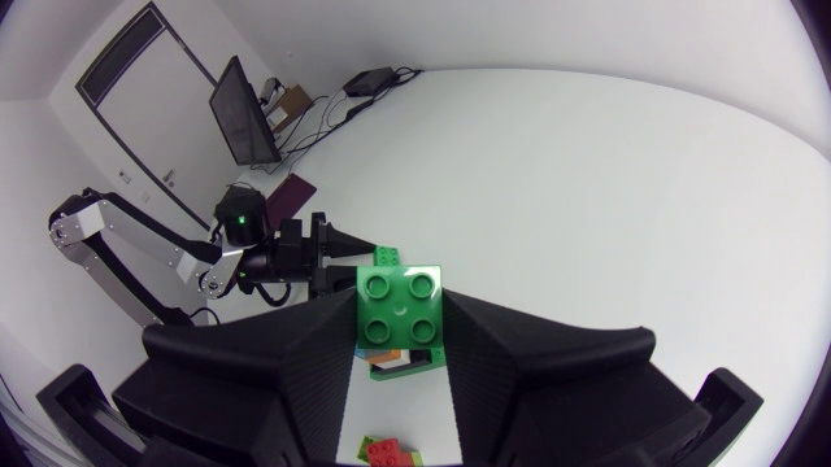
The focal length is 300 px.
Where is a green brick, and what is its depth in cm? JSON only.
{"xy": [399, 289], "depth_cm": 10.6}
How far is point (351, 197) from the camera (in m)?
0.607
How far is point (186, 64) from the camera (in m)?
1.787
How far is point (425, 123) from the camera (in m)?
0.656
